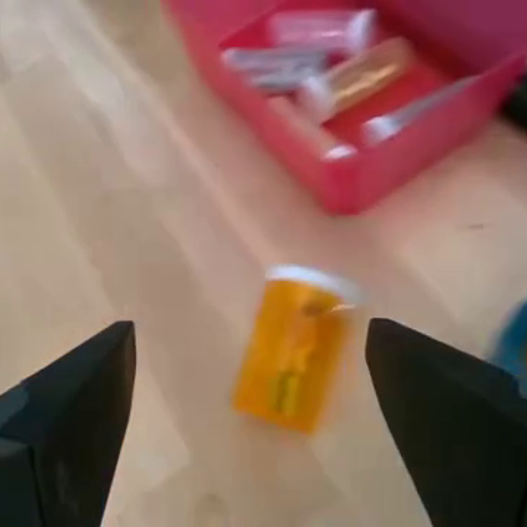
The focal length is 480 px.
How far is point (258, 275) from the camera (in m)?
0.255
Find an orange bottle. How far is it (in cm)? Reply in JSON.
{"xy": [308, 308], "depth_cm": 21.5}
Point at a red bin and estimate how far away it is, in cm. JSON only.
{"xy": [473, 37], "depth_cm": 25.6}
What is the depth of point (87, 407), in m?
0.075
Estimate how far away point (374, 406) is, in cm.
21.7
